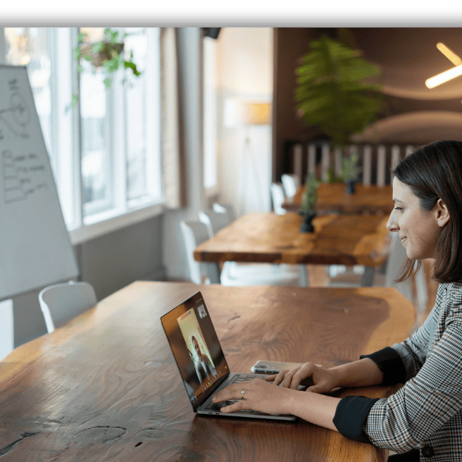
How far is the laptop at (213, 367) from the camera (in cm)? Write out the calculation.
Endpoints: (195, 293), (287, 421)
True span ≈ 32.1 cm
Span in the image = sqrt((287 - 195)^2 + (421 - 293)^2) = 158 px
Focal length ≈ 680 px
Depth = focal length * true span / span in the image = 680 * 32.1 / 158 = 138.2 cm
